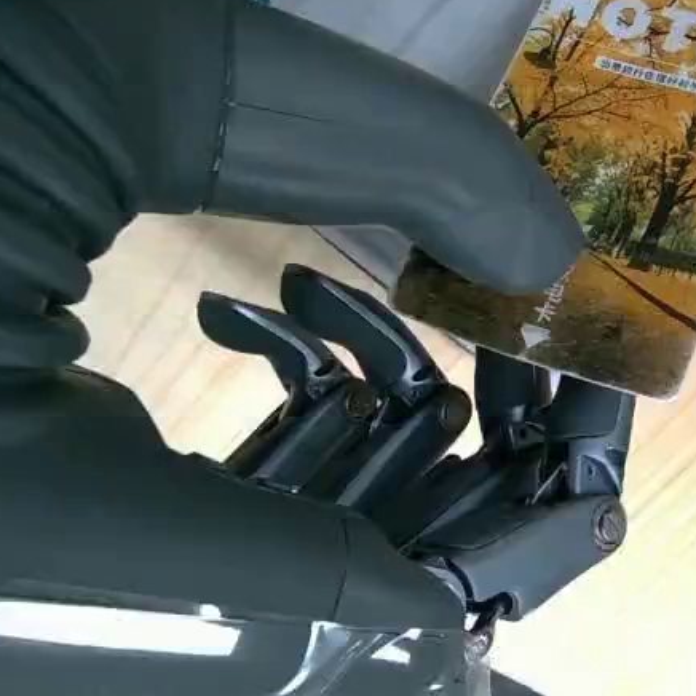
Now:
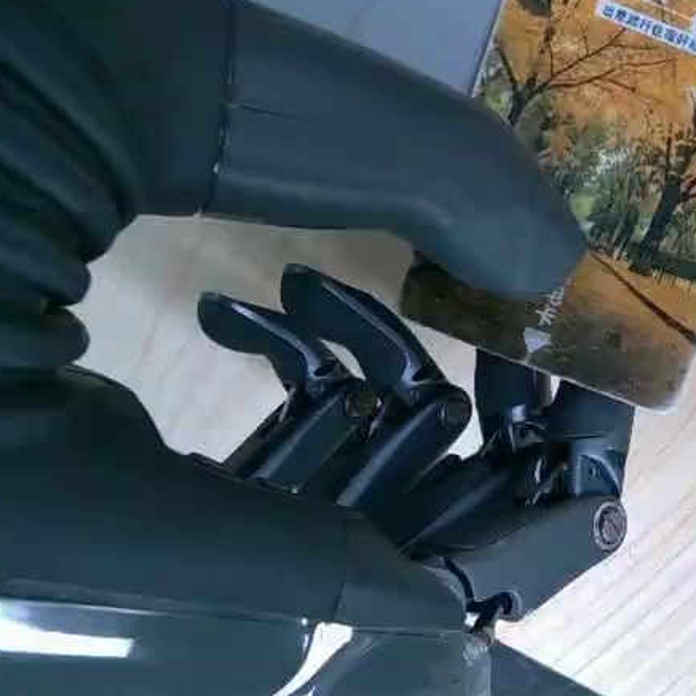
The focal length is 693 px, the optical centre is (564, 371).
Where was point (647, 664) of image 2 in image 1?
[543, 646]
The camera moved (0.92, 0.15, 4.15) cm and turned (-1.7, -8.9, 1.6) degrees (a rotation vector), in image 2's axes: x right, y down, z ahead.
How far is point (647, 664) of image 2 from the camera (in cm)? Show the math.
In image 1: (543, 646)
Lens distortion: small
With the camera's turn undone = (543, 646) rotated by (1.7, 8.9, -1.6) degrees = (658, 624)
Parallax in y = 624 - 664 = -40 px
Pixels from centre = 624 - 371 = 253 px
Depth = (focal length * move down - pixels from centre * move ahead) / parallax = (693 * 0.15 - 253 * 4.15) / (-40) = (103.95 - 1049.95) / (-40) = -946 / (-40) = 23.6 cm
